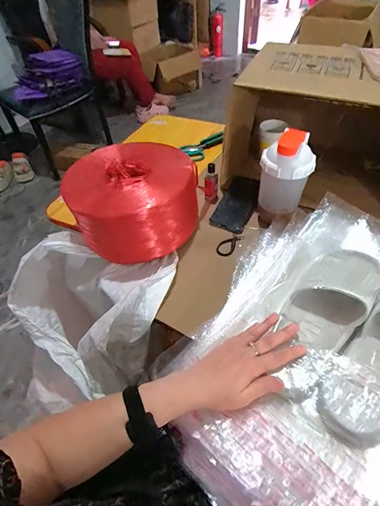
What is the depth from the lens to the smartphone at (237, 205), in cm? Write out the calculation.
Opposite edges: (252, 179), (223, 230)
Actual span parallel to the image plane ≈ 13.5 cm
Span in the image = √((252 − 223)² + (230 − 179)²) = 59 px
Focal length ≈ 300 px
Depth = focal length × actual span ÷ span in the image = 300 × 13.5 ÷ 59 = 68.6 cm
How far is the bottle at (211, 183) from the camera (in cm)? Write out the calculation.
Opposite edges: (210, 162), (211, 204)
Actual span parallel to the image plane ≈ 9.7 cm
Span in the image = √((211 − 210)² + (204 − 162)²) = 42 px
Depth = focal length × actual span ÷ span in the image = 300 × 9.7 ÷ 42 = 69.3 cm
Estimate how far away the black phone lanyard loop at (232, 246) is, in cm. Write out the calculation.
Opposite edges: (234, 235), (220, 256)
Actual span parallel to the image plane ≈ 5.2 cm
Span in the image = √((234 − 220)² + (256 − 235)²) = 25 px
Depth = focal length × actual span ÷ span in the image = 300 × 5.2 ÷ 25 = 62.4 cm
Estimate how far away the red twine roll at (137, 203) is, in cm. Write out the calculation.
Opposite edges: (59, 192), (196, 192)
Actual span parallel to the image plane ≈ 29.0 cm
Span in the image = 196 − 59 = 137 px
Depth = focal length × actual span ÷ span in the image = 300 × 29.0 ÷ 137 = 63.5 cm
